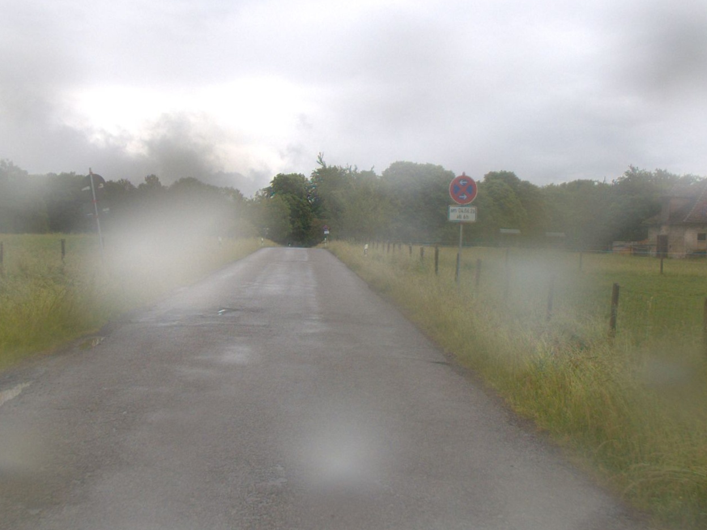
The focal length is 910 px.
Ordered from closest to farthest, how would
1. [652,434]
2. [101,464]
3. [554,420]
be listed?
[101,464] < [652,434] < [554,420]

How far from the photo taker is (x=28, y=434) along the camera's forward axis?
23.0ft

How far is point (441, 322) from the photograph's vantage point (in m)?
15.9

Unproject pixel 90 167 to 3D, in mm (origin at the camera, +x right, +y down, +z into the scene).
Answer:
(-6011, -2119, 20734)

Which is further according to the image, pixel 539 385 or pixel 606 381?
pixel 539 385

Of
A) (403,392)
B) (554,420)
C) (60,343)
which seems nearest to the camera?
(554,420)

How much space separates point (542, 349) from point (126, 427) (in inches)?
191

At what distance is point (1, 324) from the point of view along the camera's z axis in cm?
1109

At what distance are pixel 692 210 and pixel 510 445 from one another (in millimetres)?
77903

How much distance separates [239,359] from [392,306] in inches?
341

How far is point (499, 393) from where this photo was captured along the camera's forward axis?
967cm

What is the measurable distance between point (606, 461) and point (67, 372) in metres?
5.97

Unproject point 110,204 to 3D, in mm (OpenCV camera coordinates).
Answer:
(-5616, -1323, 20948)

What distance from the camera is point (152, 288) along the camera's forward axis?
20283mm

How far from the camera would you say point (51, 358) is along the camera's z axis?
11.1 metres

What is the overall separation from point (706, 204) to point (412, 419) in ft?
258

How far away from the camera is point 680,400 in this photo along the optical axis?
279 inches

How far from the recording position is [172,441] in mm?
6742

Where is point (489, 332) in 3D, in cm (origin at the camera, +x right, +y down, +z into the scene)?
(178, 84, 1208)

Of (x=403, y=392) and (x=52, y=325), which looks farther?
(x=52, y=325)

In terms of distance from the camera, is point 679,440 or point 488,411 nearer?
point 679,440

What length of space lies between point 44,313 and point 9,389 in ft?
12.5

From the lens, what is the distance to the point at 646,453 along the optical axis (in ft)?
21.6
